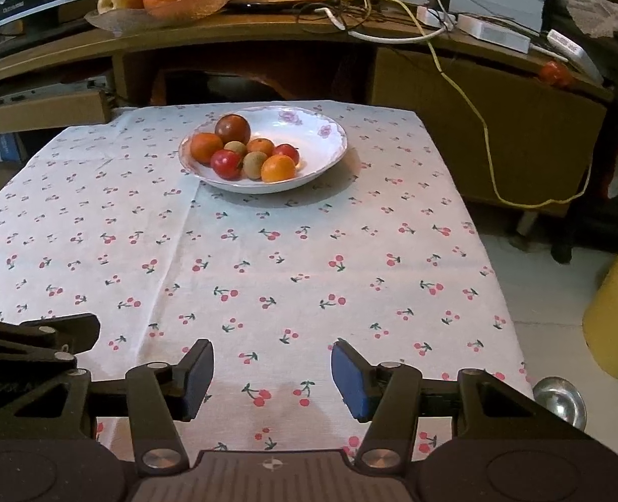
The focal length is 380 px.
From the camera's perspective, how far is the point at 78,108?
19.27 inches

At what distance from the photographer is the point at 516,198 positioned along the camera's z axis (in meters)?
0.59

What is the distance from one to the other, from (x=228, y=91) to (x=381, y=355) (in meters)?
0.53

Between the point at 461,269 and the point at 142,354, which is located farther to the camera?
the point at 461,269

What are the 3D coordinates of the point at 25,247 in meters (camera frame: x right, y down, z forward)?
(-0.289, -0.005, 0.303)

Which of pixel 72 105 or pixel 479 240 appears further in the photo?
pixel 72 105

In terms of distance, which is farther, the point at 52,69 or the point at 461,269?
the point at 52,69

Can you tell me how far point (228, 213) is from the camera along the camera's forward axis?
0.35 meters

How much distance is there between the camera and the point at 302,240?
1.062ft

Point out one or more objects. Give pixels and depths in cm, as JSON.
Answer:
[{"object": "cherry-print cloth", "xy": [272, 266], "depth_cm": 29.9}, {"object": "white floral bowl", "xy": [317, 140], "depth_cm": 42.5}]

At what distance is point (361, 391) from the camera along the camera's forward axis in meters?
0.10

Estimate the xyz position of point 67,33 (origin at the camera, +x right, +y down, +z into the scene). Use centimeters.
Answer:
(-49.7, -46.9, 56.8)

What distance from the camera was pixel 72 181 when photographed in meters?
0.39

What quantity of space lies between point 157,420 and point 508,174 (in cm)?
65.3

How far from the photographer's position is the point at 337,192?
377mm

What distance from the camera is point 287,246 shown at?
31.8 centimetres

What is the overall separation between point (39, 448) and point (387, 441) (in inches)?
2.49

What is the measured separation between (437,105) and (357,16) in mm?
185
